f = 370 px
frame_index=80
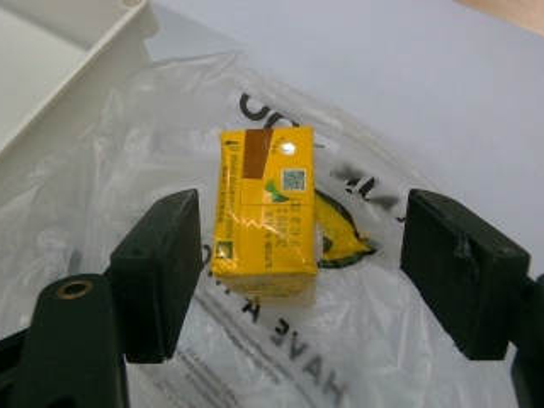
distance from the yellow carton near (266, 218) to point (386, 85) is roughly 19.8 centimeters
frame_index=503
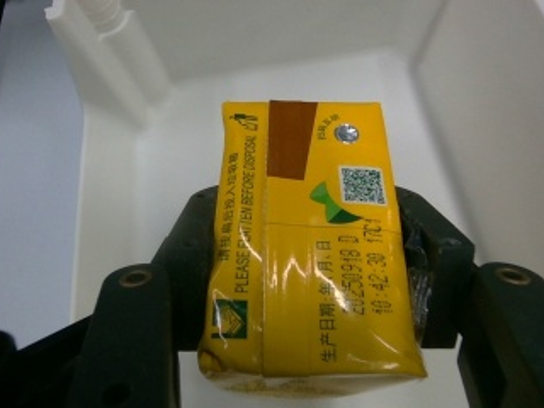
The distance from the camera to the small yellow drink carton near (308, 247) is 7.8 centimeters.
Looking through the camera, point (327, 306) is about 7.3 centimeters away.
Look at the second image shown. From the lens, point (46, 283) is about 19.6 centimeters away.
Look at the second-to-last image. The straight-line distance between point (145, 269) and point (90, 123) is 20.5 centimeters.
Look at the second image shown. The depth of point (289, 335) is 7.1 centimeters.
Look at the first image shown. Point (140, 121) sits 24.3 centimeters from the camera.
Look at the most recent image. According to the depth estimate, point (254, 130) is 9.2 centimeters from the camera.
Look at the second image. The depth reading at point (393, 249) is 7.8 centimeters.
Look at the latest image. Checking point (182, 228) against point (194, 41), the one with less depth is point (182, 228).
